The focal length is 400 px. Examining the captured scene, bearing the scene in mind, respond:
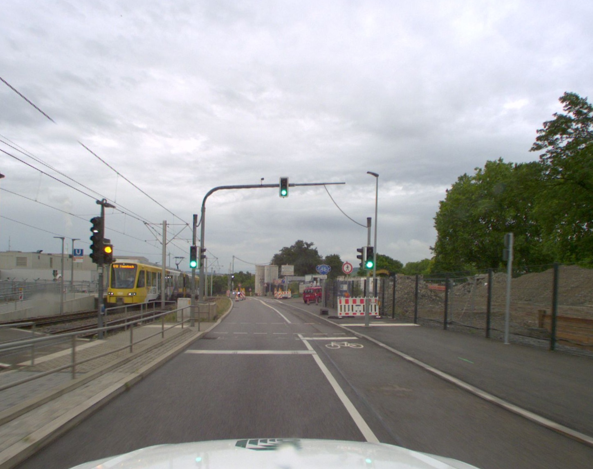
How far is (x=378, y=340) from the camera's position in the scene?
10824mm

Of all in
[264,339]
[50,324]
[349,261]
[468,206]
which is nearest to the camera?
[264,339]

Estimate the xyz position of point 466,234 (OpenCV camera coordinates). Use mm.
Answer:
(29493, 335, 73213)

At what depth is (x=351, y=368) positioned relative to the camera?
292 inches

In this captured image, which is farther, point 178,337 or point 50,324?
point 50,324

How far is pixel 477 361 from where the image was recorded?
794 cm

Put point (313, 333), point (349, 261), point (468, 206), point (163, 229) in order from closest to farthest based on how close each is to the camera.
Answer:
point (313, 333)
point (349, 261)
point (163, 229)
point (468, 206)

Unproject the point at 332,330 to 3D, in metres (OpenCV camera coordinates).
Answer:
(1.29, 3.52, 14.44)

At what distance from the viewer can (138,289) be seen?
2815 centimetres

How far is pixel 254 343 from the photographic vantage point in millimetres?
10787

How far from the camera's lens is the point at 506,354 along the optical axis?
29.0 ft

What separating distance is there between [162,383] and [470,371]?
5.22 meters

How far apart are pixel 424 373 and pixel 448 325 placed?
33.2 feet

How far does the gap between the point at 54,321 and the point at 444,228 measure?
7094 centimetres

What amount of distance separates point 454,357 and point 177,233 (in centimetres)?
2897

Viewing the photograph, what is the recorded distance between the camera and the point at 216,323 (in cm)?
1681

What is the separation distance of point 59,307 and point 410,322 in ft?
66.7

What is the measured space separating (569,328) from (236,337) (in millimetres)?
11618

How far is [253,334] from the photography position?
43.4 ft

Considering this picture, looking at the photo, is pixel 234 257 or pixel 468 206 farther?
pixel 468 206

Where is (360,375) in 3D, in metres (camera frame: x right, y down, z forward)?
(1.11, 2.45, 6.85)

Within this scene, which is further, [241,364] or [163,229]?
[163,229]

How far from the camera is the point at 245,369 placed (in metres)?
7.23
